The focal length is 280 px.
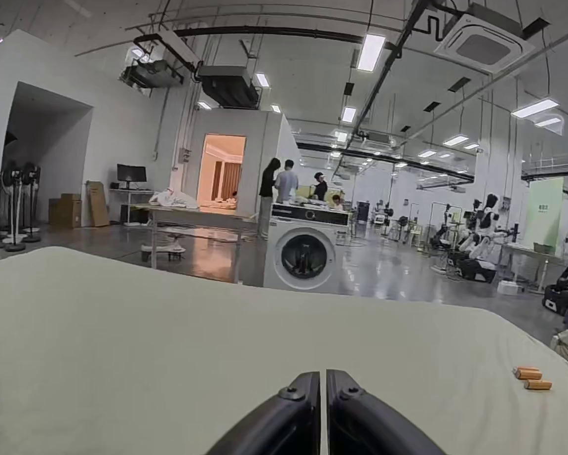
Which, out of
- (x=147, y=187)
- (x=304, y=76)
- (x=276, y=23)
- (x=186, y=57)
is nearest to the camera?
(x=186, y=57)

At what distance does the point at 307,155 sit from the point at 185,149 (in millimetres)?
3425

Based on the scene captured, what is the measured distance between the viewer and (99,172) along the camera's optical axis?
16.729ft

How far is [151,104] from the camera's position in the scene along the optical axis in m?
6.28

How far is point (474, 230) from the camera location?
4386 millimetres

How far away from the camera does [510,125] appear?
5334mm

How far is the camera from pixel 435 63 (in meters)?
5.97

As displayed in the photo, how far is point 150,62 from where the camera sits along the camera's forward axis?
520.9 centimetres

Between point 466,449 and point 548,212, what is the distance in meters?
5.48

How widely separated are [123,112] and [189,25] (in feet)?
9.30

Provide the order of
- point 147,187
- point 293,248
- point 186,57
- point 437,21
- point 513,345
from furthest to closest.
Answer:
1. point 147,187
2. point 186,57
3. point 437,21
4. point 293,248
5. point 513,345

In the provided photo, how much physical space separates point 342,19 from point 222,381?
5354 mm

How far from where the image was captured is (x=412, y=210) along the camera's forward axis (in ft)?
24.31

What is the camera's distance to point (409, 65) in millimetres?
6451

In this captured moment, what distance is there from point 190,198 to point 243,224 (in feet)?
1.84

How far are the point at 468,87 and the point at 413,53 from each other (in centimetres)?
226.0

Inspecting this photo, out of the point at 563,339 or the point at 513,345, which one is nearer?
the point at 513,345

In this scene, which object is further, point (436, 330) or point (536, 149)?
point (536, 149)

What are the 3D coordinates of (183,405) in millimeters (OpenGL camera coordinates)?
(-163, -262, -354)

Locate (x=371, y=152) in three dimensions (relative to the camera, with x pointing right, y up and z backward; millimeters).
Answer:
(2530, 2254, -7882)

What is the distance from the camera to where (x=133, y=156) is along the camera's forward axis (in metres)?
6.04

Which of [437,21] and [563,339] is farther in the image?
[437,21]

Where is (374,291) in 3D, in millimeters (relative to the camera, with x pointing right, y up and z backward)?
(1036, -736, -3043)
